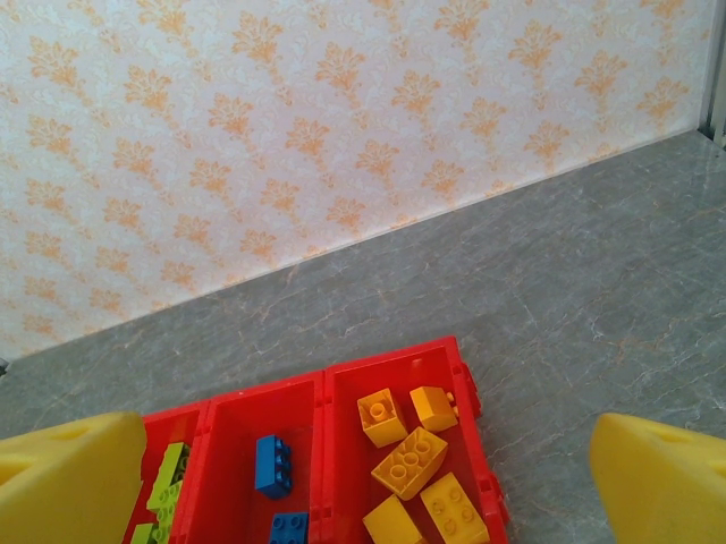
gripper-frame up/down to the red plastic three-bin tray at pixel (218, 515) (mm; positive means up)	-283
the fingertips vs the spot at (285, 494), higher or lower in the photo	higher
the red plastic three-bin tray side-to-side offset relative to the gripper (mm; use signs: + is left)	128
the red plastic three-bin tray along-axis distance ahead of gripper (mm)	178
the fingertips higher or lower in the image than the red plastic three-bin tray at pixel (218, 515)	higher
